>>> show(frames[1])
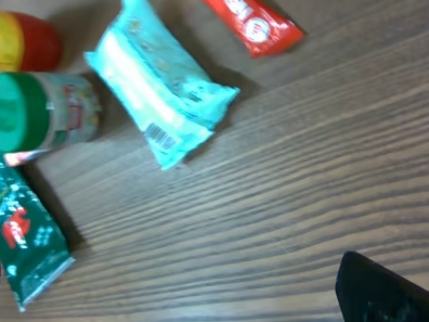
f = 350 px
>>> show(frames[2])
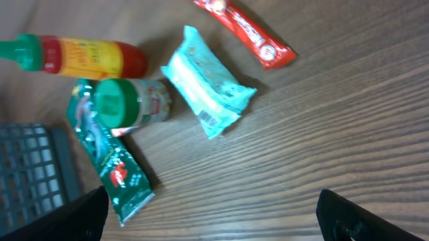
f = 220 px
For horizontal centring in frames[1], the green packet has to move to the right.
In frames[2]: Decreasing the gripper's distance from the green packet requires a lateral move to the left.
